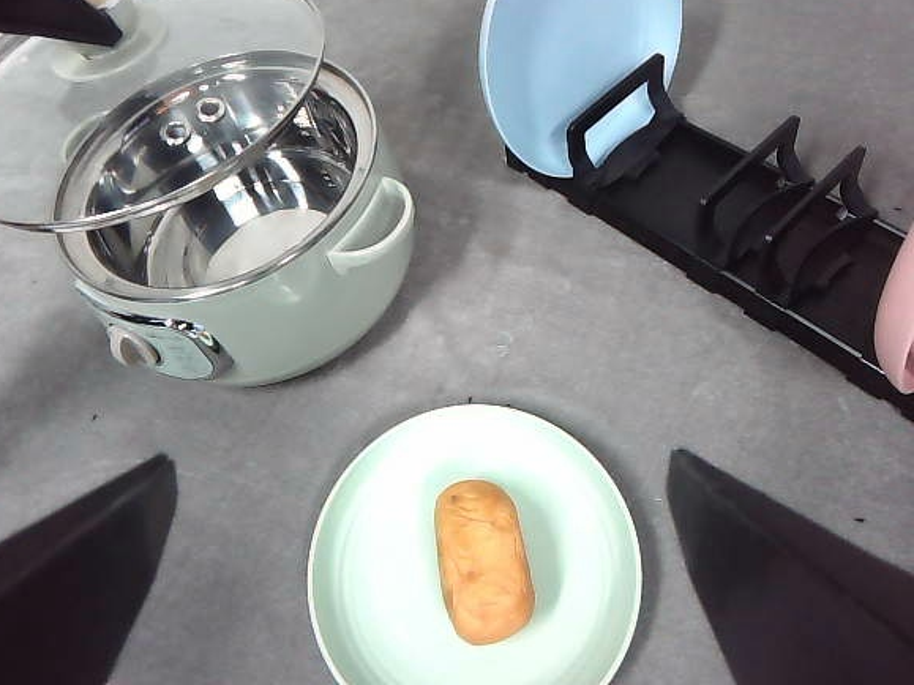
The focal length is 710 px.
### Planning a pinch grasp on the potato: how wide is it in m?
0.05 metres.

### What is the depth value of the rack in m?
0.56 metres.

